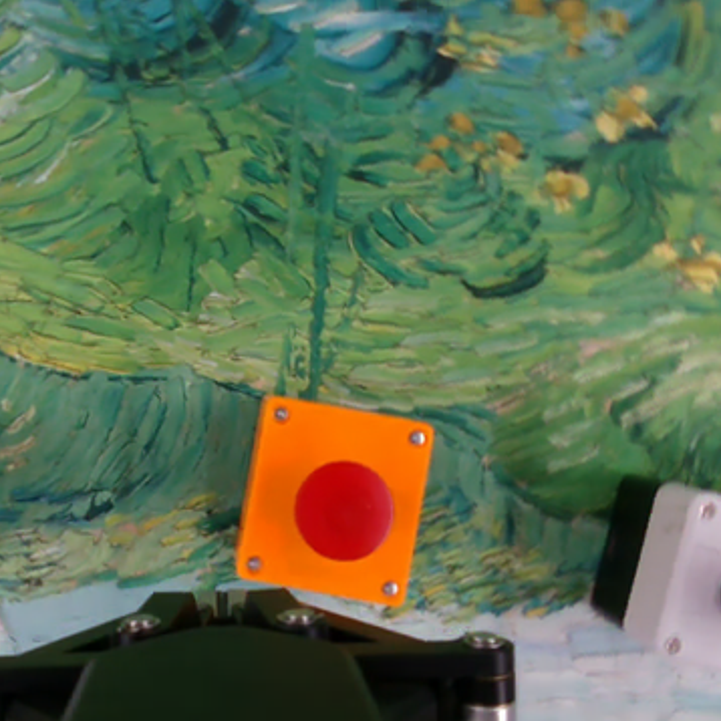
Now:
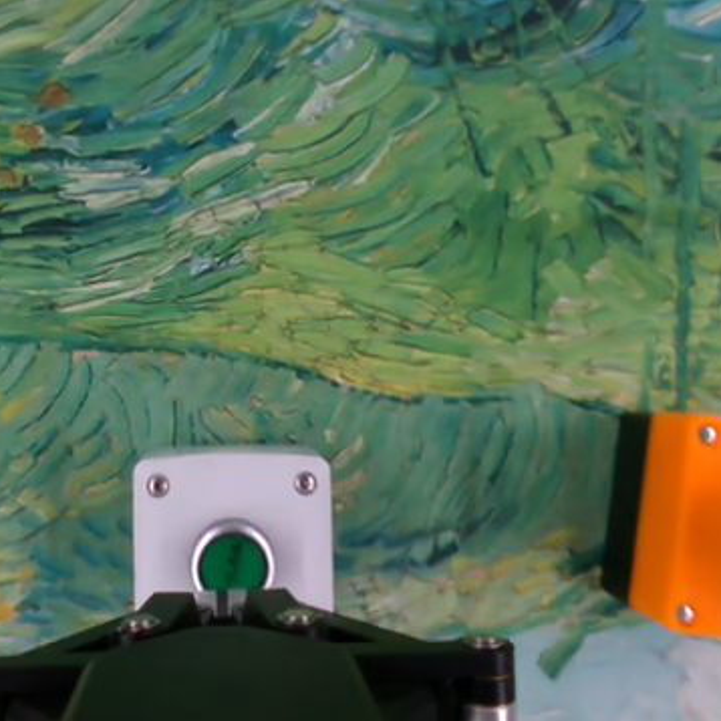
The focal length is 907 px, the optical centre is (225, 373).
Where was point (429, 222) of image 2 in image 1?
[101, 220]
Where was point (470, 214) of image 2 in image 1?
[136, 215]
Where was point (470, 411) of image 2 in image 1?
[130, 388]
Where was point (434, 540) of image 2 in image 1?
[92, 499]
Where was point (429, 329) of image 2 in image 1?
[99, 314]
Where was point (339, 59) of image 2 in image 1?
[23, 70]
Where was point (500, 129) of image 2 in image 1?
[165, 142]
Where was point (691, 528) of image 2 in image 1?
[261, 493]
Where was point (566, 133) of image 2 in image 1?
[223, 148]
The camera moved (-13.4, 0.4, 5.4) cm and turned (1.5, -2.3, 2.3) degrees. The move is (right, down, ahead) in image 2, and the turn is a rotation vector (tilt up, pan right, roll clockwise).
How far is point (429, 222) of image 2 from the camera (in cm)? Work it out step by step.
In image 1: (101, 220)
Lens distortion: small
With the camera's turn undone = (101, 220) rotated by (-1.5, 2.3, -2.3) degrees = (133, 249)
Disparity in x = 133 − 429 = -296 px
Pixels from centre = 133 − 225 = -92 px
Depth = (focal length × move right − pixels from centre × move ahead) / disparity = (907 × (-13.4) − (-92) × 5.4) / (-296) = (-12153.8 − (-496.8)) / (-296) = -11657 / (-296) = 39.4 cm
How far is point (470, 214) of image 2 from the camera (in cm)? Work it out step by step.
In image 1: (136, 215)
Lens distortion: small
With the camera's turn undone = (136, 215) rotated by (-1.5, 2.3, -2.3) degrees = (167, 243)
Disparity in x = 167 − 470 = -303 px
Pixels from centre = 167 − 225 = -58 px
Depth = (focal length × move right − pixels from centre × move ahead) / disparity = (907 × (-13.4) − (-58) × 5.4) / (-303) = (-12153.8 − (-313.2)) / (-303) = -11840.6 / (-303) = 39.1 cm
